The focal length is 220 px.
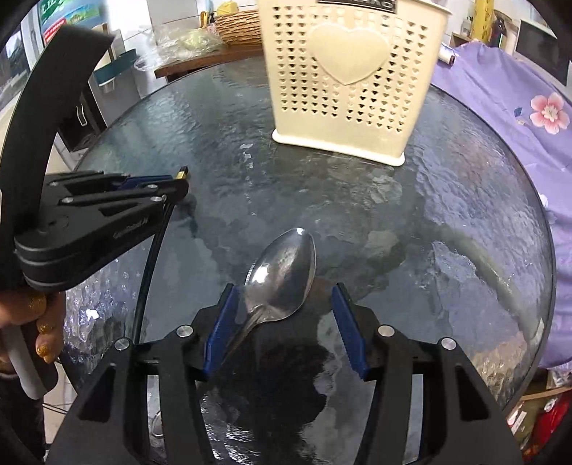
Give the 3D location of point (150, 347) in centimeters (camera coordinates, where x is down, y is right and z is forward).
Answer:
(4.5, -5.3, 6.7)

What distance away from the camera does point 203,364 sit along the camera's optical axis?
62 mm

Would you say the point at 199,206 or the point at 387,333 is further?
the point at 199,206

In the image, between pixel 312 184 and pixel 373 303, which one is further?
pixel 312 184

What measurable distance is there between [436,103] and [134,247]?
0.504 m

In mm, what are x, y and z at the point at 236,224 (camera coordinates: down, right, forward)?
(-6, -37, 163)

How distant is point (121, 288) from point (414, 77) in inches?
10.72

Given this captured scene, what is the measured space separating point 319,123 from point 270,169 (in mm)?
62

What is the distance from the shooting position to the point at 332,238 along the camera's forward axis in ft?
0.504

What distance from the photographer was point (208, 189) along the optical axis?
0.184 metres

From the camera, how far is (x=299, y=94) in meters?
0.163

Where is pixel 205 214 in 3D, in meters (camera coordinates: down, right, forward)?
(-0.014, -0.063, 0.169)

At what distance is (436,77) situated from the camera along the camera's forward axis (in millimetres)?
430

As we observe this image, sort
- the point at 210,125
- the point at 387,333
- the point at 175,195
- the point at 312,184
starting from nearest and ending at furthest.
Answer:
the point at 387,333
the point at 175,195
the point at 312,184
the point at 210,125

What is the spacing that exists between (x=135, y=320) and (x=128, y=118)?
39.3 cm

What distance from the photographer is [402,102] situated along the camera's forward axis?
13.6cm

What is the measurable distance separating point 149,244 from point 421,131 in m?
0.330

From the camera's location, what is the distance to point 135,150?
237mm

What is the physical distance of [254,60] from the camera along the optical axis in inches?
17.23

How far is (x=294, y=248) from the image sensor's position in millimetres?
121

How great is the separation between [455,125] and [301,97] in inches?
11.12

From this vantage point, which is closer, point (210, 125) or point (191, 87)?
point (210, 125)

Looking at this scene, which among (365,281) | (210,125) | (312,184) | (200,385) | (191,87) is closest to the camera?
(200,385)
